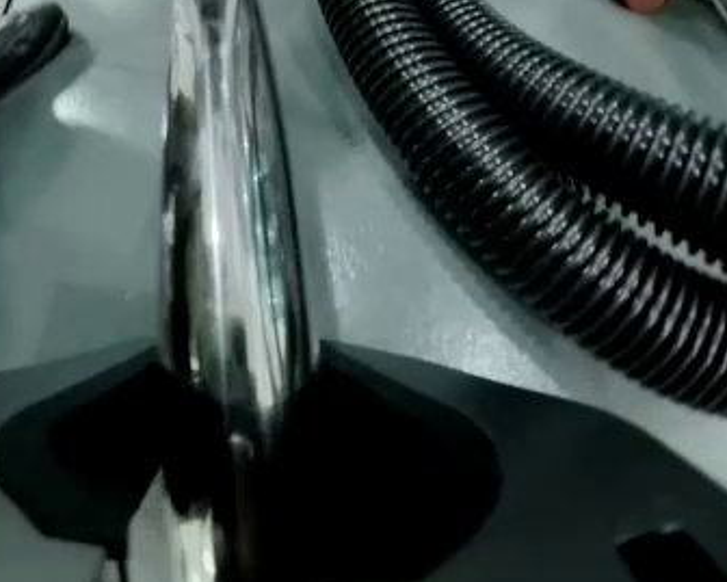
Give me the depth of the surface at (334, 74).
1: 17.2 centimetres
2: 7.9 centimetres
1
I need to know: is the surface at (401, 46) over 8.1 centimetres from the camera?
1: No
2: Yes
2
Find the real distance, not the image one, between the surface at (334, 74) and the surface at (288, 65).
1: 3.1 centimetres
2: 1.8 centimetres
3: 5.5 centimetres
4: 9.7 centimetres
1
Report the depth value at the surface at (150, 61).
1: 27.0 centimetres
2: 16.8 centimetres
3: 6.5 centimetres
4: 10.5 centimetres
2
I'd like to know the distance between the surface at (50, 44) and the surface at (401, 46).
1: 21.9 centimetres
2: 32.0 centimetres
2
